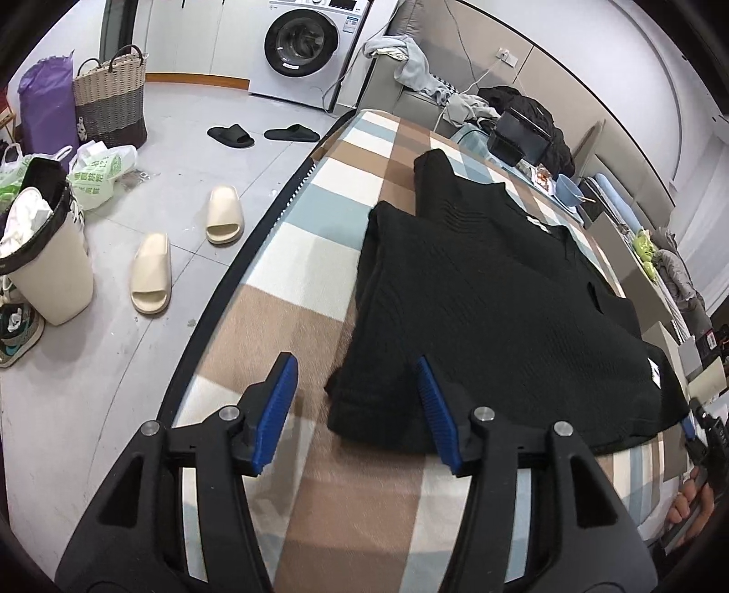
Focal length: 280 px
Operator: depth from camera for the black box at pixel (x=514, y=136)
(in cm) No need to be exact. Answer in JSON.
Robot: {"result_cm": 98}
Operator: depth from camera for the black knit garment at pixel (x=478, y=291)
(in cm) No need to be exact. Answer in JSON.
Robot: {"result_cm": 18}
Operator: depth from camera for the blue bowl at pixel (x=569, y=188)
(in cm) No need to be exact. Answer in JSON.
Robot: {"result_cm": 97}
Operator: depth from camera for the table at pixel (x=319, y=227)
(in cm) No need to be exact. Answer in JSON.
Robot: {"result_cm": 21}
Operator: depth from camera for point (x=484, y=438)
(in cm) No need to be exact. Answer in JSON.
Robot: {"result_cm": 7}
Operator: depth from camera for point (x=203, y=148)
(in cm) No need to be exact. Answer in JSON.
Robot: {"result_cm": 100}
